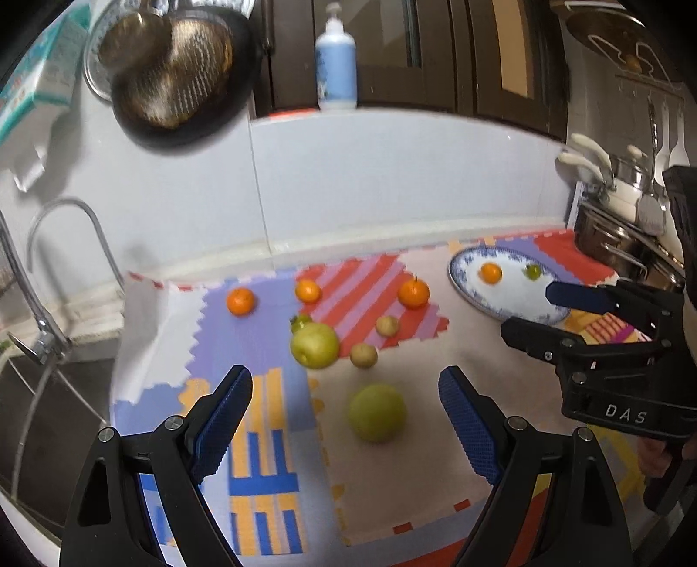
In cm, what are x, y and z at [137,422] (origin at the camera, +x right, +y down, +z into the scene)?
(-23.4, 14.1, 20.7)

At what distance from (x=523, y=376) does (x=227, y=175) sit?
456 millimetres

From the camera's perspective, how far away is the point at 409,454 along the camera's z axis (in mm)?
192

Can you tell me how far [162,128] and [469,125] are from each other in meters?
0.461

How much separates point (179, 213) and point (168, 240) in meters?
0.052

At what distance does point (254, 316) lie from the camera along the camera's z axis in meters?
0.346

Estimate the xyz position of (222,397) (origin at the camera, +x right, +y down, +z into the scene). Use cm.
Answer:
(-4.3, 3.6, 8.3)

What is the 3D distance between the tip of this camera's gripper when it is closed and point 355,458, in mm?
117

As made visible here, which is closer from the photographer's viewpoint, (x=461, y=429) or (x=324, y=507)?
(x=461, y=429)

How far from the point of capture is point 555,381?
0.733 feet

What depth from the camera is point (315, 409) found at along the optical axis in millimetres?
234

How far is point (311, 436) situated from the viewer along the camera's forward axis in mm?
211

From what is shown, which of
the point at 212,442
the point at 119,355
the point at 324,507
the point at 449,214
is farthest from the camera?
the point at 449,214

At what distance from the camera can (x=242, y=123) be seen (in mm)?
287

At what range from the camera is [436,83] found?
0.350 m

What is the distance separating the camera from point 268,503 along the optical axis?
0.521 ft

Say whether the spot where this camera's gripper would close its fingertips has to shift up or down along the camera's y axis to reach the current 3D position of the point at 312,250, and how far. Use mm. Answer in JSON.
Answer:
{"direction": "up", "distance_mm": 107}

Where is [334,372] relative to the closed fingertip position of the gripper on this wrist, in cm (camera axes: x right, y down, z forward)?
(-1.2, 4.3, 13.9)

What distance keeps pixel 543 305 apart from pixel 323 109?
0.435m

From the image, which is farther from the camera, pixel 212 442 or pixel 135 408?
pixel 135 408

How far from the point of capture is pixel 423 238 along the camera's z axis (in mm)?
442

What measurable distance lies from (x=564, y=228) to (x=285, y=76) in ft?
2.325

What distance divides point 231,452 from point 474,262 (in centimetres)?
43.8

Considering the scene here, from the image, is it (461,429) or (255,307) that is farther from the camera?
(255,307)

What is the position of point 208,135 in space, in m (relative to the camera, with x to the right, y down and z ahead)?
(-0.186, -0.217, 0.280)

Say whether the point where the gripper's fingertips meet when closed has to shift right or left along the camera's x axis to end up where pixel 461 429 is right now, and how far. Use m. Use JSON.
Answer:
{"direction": "right", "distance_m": 0.042}

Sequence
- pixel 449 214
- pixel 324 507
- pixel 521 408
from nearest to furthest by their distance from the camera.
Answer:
pixel 324 507 < pixel 521 408 < pixel 449 214
